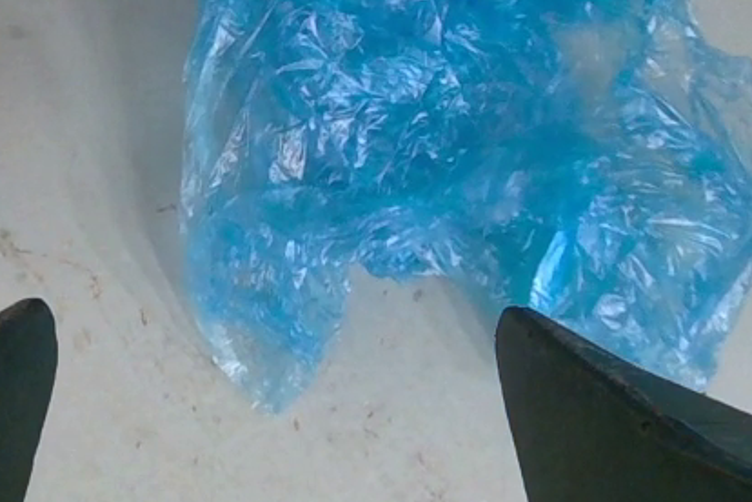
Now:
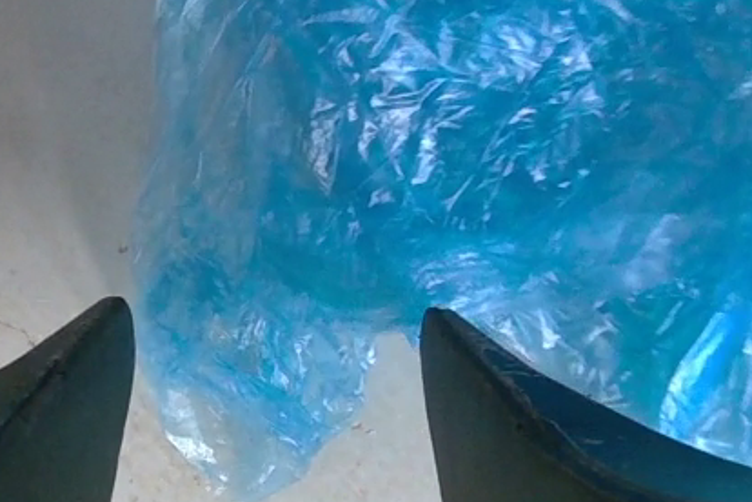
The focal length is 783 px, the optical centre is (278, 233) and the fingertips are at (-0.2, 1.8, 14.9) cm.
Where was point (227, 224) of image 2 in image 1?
[239, 201]
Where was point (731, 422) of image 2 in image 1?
[574, 304]
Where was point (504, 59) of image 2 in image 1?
[404, 83]
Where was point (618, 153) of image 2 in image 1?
[482, 137]
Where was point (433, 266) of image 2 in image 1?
[373, 217]
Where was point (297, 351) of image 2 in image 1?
[297, 287]
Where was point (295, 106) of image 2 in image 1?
[277, 123]
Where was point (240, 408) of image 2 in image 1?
[263, 332]
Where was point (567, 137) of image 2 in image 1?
[449, 129]
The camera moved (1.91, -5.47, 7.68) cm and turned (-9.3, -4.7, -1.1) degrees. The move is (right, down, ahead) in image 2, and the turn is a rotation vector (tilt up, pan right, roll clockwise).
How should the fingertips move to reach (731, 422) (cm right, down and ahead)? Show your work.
Same point in image 1: (574, 304)
Lens distortion: small
With the camera's turn undone = (574, 304) rotated by (9.3, 4.7, 1.1) degrees = (649, 183)
Shift in y = 183 - 422 = -239 px
Pixels from centre = 183 - 233 = -50 px
Depth = (focal length * move down - pixels from centre * move ahead) / shift = (783 * (-5.47) - (-50) * 7.68) / (-239) = (-4283.01 - (-384)) / (-239) = -3899.01 / (-239) = 16.3 cm
Right of the camera = (x - centre x) * depth / focal length = (731 - 278) * 16.3 / 783 = 9.4 cm
Down from the camera = (y - centre y) * depth / focal length = (422 - 233) * 16.3 / 783 = 3.9 cm
Offset = (right, down, depth) - fingertips = (9.4, 3.9, 16.3) - (-0.2, 1.8, 14.9) = (9.6, 2.1, 1.4) cm
Between the fingers? no
